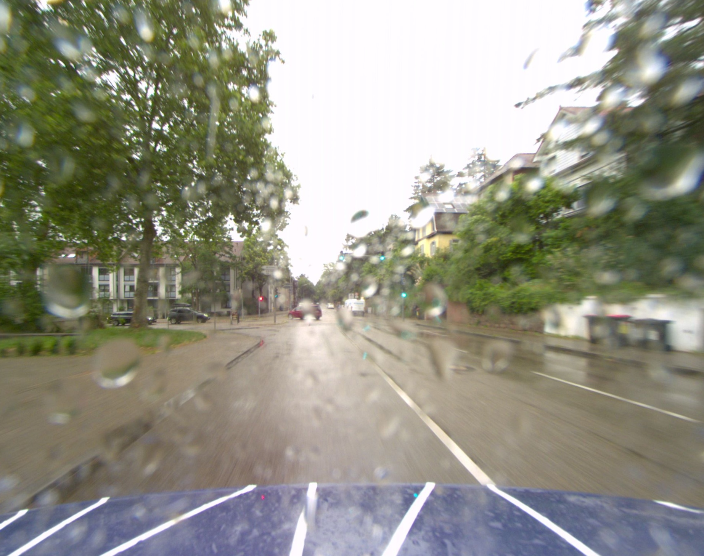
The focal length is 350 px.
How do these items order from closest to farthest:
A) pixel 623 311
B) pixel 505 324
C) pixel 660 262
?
pixel 660 262, pixel 623 311, pixel 505 324

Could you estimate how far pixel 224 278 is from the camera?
52.2 meters

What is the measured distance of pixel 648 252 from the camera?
1253 cm

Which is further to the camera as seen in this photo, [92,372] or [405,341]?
[405,341]

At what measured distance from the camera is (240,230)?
1710 cm

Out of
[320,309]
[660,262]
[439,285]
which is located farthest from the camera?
[320,309]

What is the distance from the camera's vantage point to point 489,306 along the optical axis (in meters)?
20.7

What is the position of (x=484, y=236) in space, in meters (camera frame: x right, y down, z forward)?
(8.54, -2.61, 24.51)

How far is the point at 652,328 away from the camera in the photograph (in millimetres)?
11360

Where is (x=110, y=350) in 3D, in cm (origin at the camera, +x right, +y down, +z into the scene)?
(-777, 231, 1016)

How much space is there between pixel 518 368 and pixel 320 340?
33.3 feet

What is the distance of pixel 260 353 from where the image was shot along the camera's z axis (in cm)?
1143

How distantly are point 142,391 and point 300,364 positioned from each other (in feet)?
13.3

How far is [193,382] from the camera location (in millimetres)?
7072

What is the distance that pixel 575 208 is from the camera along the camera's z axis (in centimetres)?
2427

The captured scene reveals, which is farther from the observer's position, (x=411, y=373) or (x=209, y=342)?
(x=209, y=342)

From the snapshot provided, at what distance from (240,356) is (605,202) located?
721 inches

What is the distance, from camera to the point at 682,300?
11185 mm

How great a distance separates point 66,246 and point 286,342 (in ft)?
52.0

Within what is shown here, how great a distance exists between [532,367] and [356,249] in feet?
186

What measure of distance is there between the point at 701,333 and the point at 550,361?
585 cm

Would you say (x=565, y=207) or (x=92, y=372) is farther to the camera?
(x=565, y=207)

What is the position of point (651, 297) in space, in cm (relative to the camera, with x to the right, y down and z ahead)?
(939, 68, 1217)
